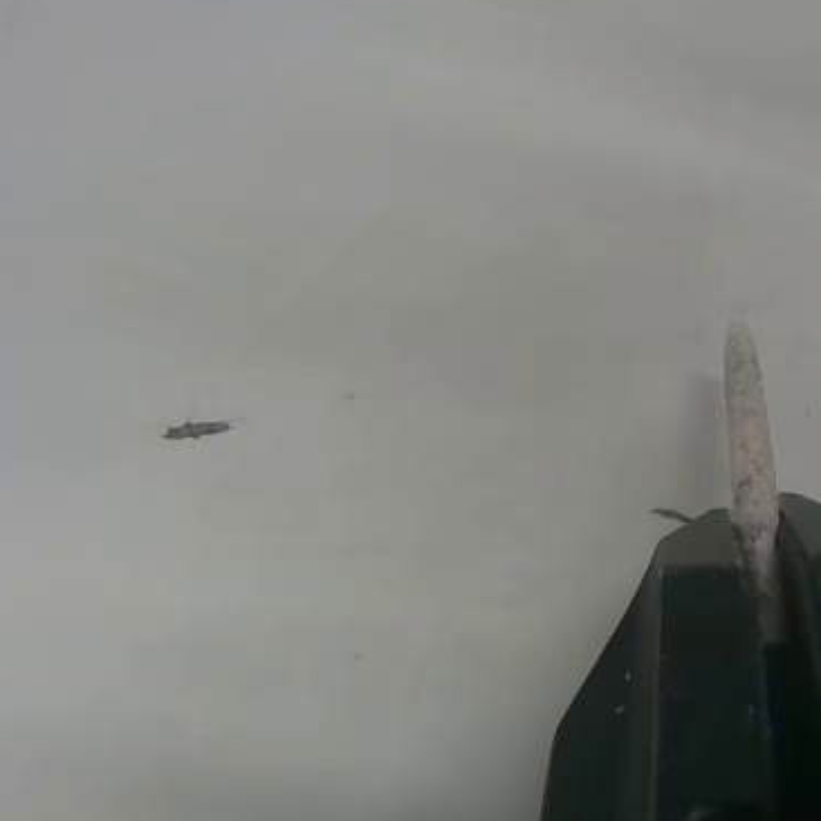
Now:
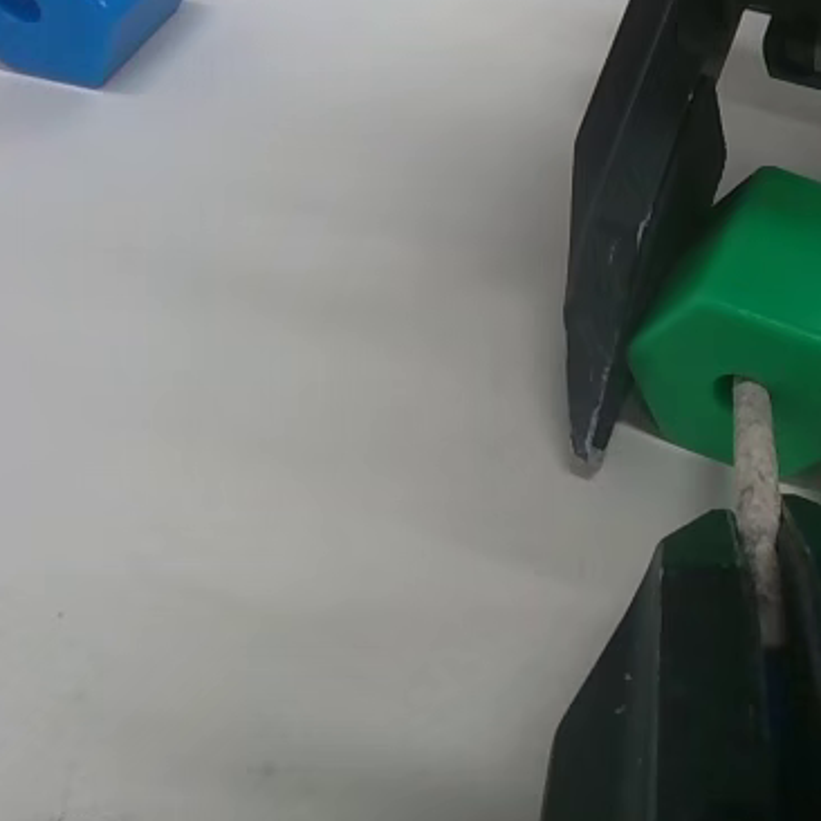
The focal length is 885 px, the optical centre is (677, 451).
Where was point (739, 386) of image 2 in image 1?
moved
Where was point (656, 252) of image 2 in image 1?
moved
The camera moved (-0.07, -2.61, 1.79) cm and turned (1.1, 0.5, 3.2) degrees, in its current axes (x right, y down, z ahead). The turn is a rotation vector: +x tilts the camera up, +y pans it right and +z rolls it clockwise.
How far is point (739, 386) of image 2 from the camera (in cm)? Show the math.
Match in image 1: it moved, so can't triangulate
Depth by eye ~ 11.4 cm
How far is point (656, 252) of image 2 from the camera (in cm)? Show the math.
Match in image 1: it moved, so can't triangulate
Depth by eye ~ 11.6 cm
